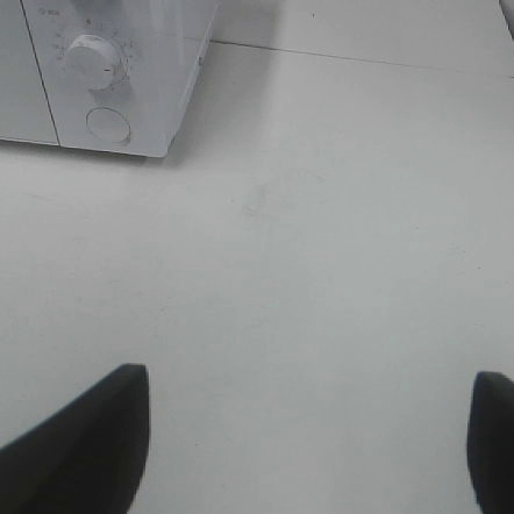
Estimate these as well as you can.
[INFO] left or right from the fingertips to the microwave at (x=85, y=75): left
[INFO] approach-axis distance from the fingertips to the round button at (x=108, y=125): 0.402 m
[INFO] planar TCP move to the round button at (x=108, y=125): left 0.167 m, then up 0.001 m
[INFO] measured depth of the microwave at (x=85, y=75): 0.441 m
